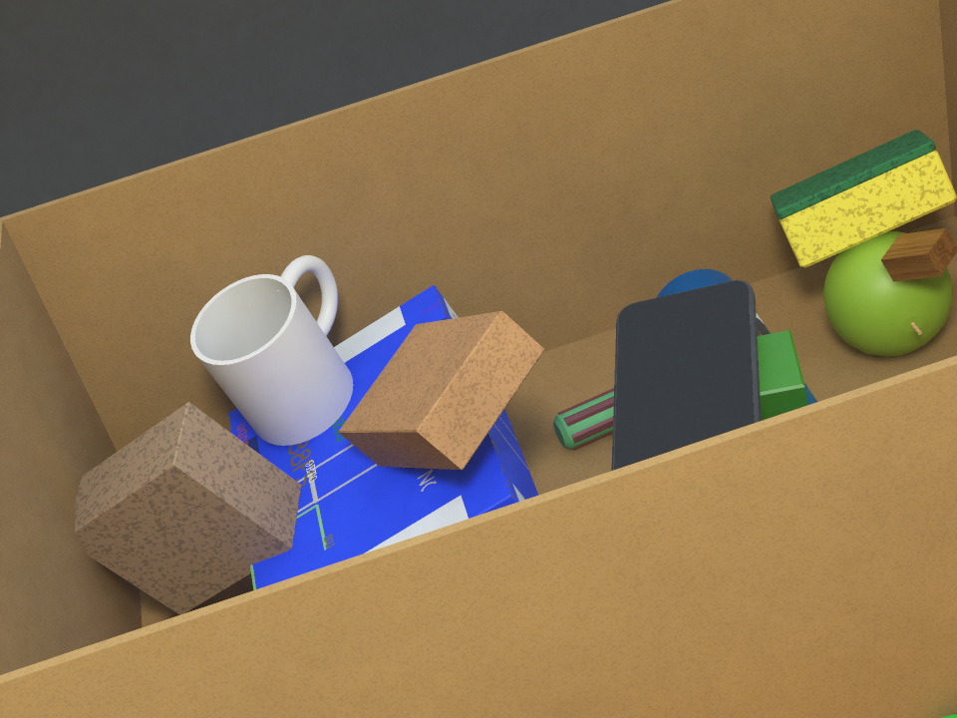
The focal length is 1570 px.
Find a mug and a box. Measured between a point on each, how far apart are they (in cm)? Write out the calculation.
Mug: at (287, 368), depth ≈ 89.5 cm
Box: at (443, 392), depth ≈ 78.6 cm
Difference in the image plane ≈ 9.2 cm
Depth difference = 89.5 − 78.6 = 10.9 cm
Total distance = √(difference in the image plane² + depth difference²) = √(9.2² + 10.9²) = 14.3 cm
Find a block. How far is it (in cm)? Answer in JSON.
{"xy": [919, 254], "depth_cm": 89.8}
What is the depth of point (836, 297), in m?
0.952
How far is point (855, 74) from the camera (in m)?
1.004
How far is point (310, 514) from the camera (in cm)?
88.5
